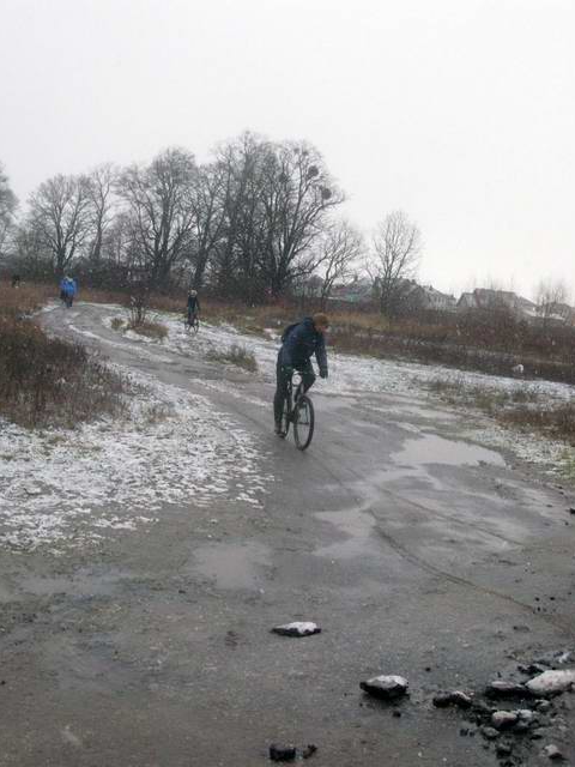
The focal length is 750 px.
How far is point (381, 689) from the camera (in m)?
3.91
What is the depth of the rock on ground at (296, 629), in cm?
469.1
